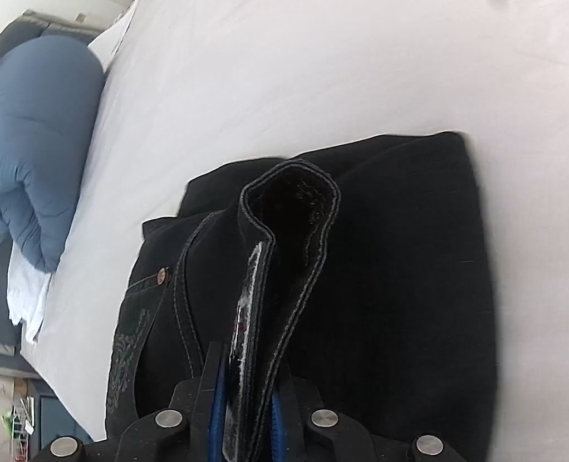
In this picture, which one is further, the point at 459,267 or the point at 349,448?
the point at 459,267

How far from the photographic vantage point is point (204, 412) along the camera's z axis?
75 mm

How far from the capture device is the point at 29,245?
2.757ft

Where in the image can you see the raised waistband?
(288, 217)

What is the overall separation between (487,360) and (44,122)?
102.9 cm

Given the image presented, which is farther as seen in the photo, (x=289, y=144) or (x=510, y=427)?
(x=289, y=144)

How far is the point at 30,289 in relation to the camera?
3.199 ft

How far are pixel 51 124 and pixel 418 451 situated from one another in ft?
3.365

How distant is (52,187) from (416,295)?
87.8 cm

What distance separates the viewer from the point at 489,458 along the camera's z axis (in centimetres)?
10.7

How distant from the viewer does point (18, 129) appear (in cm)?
68.9

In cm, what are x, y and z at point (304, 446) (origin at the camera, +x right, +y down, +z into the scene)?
(0.6, 4.8, 6.6)

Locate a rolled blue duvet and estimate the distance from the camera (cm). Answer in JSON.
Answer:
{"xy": [27, 150], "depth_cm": 67.7}

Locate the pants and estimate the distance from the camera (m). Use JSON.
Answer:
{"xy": [411, 306], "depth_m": 0.155}

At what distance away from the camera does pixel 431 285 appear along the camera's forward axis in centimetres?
15.2

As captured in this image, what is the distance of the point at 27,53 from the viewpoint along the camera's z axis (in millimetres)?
834

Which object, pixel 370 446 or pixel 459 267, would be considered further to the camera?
pixel 459 267

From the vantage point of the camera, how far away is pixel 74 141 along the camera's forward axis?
0.820m

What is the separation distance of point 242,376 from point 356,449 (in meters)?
0.044

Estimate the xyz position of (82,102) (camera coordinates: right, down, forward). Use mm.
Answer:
(-614, -423, 889)
